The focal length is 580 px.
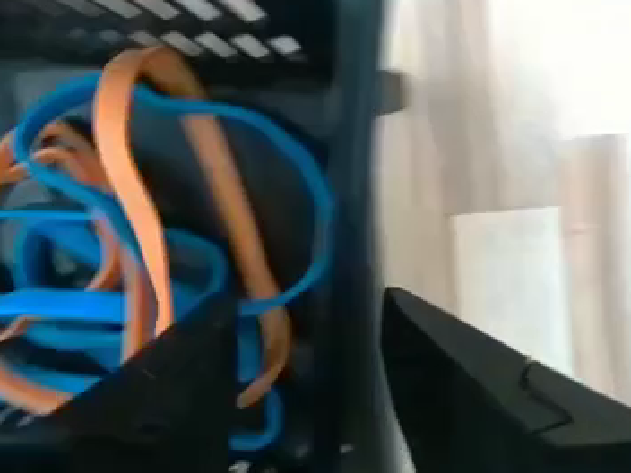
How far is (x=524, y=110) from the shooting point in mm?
235

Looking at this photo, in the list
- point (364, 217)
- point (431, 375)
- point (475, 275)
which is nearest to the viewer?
point (431, 375)

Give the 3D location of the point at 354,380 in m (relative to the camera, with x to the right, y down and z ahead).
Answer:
(0.008, 0.031, 0.127)

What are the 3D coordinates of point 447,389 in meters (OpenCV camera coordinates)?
(0.017, 0.020, 0.080)

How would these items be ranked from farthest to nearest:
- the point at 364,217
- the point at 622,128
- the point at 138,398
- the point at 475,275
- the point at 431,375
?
the point at 475,275 > the point at 622,128 > the point at 364,217 > the point at 431,375 > the point at 138,398

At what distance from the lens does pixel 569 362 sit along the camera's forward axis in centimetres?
25.2

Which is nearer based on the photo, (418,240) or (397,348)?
(397,348)

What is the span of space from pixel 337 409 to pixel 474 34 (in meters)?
0.168

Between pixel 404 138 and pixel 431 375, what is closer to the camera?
pixel 431 375

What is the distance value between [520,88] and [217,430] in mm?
198

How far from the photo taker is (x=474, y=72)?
0.777 feet

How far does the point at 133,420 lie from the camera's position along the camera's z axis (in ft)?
0.196

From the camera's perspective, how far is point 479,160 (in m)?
0.244

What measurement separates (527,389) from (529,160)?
0.609 ft

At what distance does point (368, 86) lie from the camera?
0.110 metres

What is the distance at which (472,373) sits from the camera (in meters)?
0.074

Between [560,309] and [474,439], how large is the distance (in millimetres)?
192

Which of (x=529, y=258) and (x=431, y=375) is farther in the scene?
(x=529, y=258)

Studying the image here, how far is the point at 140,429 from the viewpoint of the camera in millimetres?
58

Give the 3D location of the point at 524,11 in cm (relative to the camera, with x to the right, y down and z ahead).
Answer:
(8.0, -8.7, 22.8)

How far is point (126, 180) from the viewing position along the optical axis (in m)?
0.132

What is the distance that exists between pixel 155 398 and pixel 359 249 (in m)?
0.063
